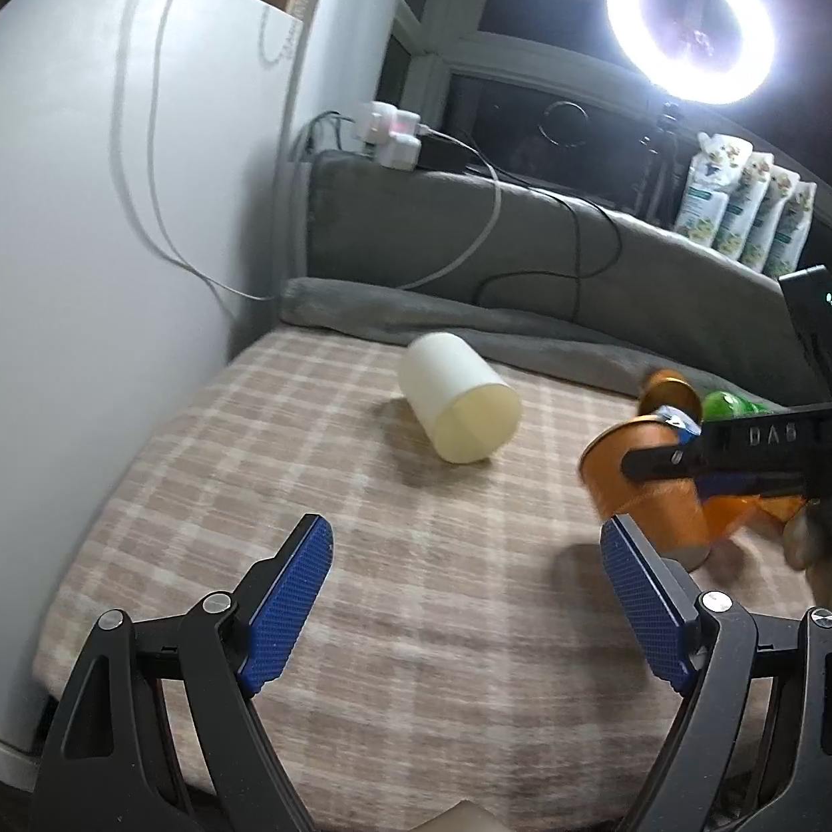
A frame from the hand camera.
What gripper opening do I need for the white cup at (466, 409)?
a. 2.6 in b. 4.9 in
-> a
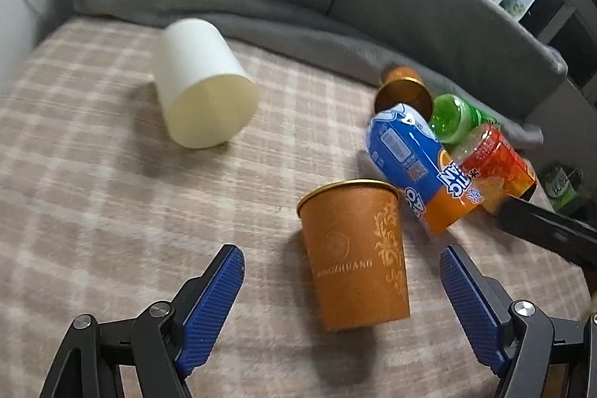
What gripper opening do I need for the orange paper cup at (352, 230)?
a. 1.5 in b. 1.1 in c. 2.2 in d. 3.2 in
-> c
